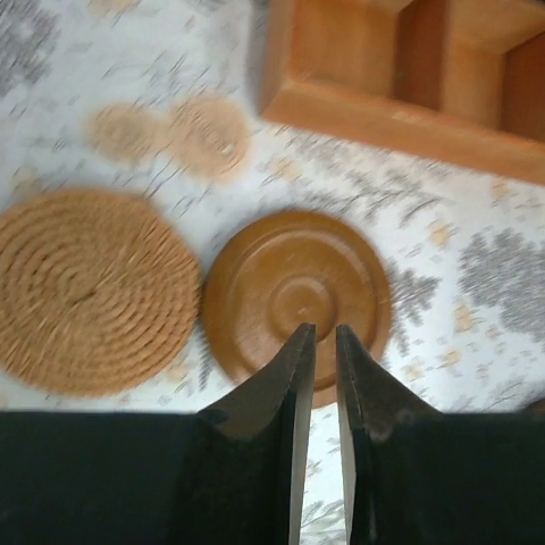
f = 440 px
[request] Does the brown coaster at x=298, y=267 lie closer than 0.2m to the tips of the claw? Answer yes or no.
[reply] Yes.
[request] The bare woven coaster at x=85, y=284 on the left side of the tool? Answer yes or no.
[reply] Yes.
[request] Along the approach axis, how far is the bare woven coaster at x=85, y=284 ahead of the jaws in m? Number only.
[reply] 0.048
